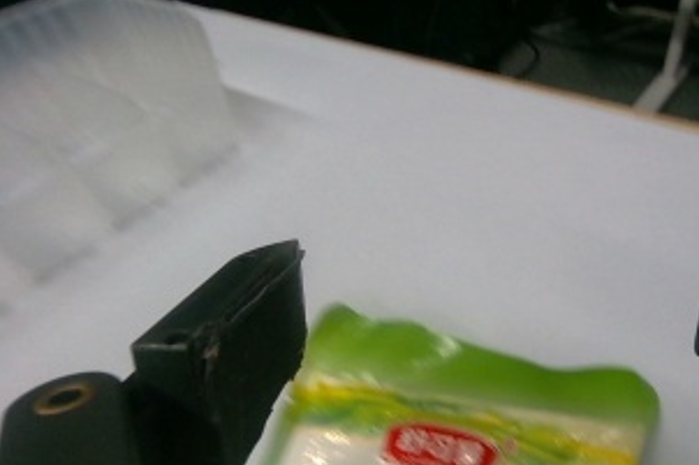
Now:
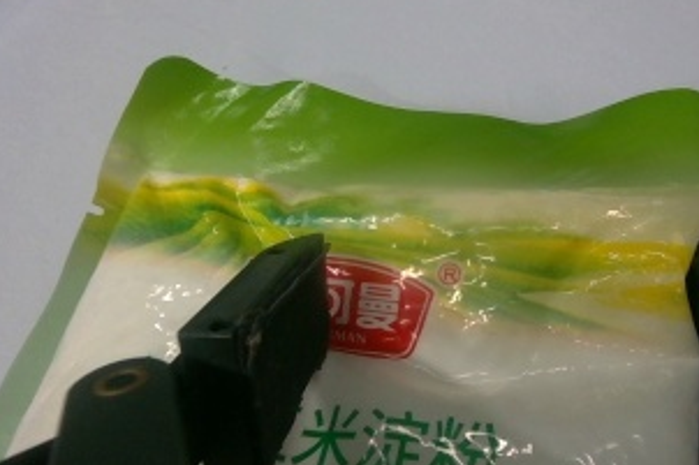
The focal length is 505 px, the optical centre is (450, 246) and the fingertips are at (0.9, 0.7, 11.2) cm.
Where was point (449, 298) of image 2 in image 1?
[507, 458]
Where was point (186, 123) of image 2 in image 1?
[340, 344]
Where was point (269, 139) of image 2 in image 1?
[393, 358]
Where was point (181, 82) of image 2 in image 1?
[338, 317]
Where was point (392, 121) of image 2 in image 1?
[467, 352]
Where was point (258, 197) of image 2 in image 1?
[384, 395]
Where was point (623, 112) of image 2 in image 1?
[596, 376]
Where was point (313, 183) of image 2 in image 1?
[423, 389]
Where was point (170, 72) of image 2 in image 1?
[333, 311]
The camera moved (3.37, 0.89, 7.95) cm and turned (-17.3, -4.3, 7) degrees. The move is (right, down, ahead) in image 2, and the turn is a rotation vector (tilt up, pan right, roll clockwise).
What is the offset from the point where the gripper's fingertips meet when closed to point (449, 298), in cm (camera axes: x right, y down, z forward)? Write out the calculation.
Match in image 1: (507, 458)
Lens distortion: small
Corrected for the turn = (507, 458) rotated by (17.3, 4.3, -7) degrees = (555, 286)
Parallax in x = 555 - 449 = 106 px
Pixels from centre = 555 - 450 = 105 px
Depth = (focal length * move right - pixels from centre * move ahead) / parallax = (505 * 3.37 - 105 * 7.95) / 106 = (1701.85 - 834.75) / 106 = 867.1 / 106 = 8.2 cm
Right of the camera = (x - centre x) * depth / focal length = (449 - 450) * 8.2 / 505 = 0.0 cm
Down from the camera = (y - centre y) * depth / focal length = (298 - 246) * 8.2 / 505 = 0.8 cm
Offset = (right, down, depth) - fingertips = (0.0, 0.8, 8.2) - (0.9, 0.7, 11.2) = (-0.9, 0.1, -3.0) cm
Would closing now pinch that exact spot? maybe
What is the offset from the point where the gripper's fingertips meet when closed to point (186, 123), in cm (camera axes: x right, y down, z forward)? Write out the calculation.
Match in image 1: (340, 344)
Lens distortion: small
Corrected for the turn = (340, 344) rotated by (17.3, 4.3, -7) degrees = (384, 200)
Parallax in x = 384 - 186 = 198 px
Pixels from centre = 384 - 450 = -66 px
Depth = (focal length * move right - pixels from centre * move ahead) / parallax = (505 * 3.37 - (-66) * 7.95) / 198 = (1701.85 - (-524.7)) / 198 = 2226.55 / 198 = 11.2 cm
Right of the camera = (x - centre x) * depth / focal length = (186 - 450) * 11.2 / 505 = -5.9 cm
Down from the camera = (y - centre y) * depth / focal length = (123 - 246) * 11.2 / 505 = -2.7 cm
Offset = (right, down, depth) - fingertips = (-5.9, -2.7, 11.2) - (0.9, 0.7, 11.2) = (-6.8, -3.4, 0.0) cm
Would closing now pinch that exact spot? no
